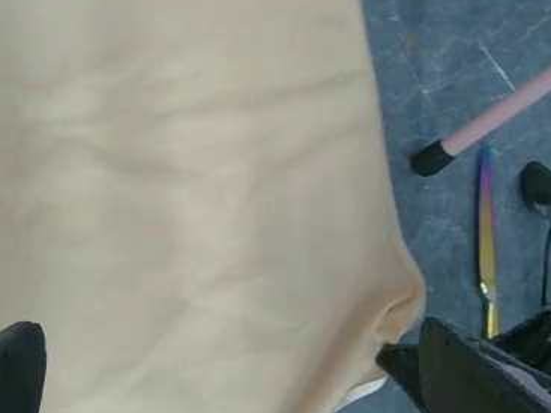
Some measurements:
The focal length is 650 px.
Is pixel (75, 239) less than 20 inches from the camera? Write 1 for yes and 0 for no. 1
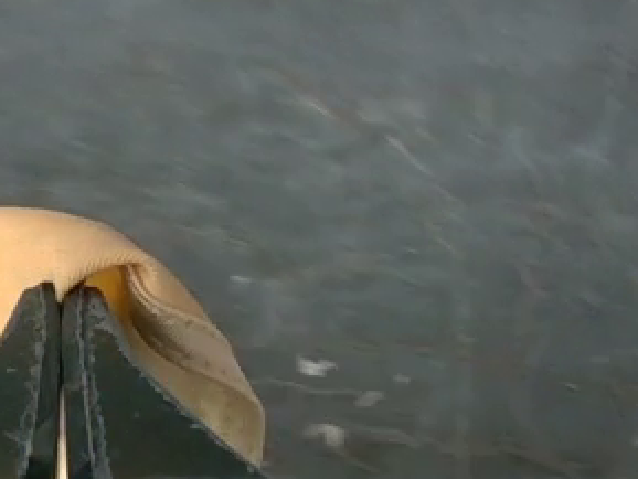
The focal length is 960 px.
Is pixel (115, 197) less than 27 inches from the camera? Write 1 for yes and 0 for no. 1
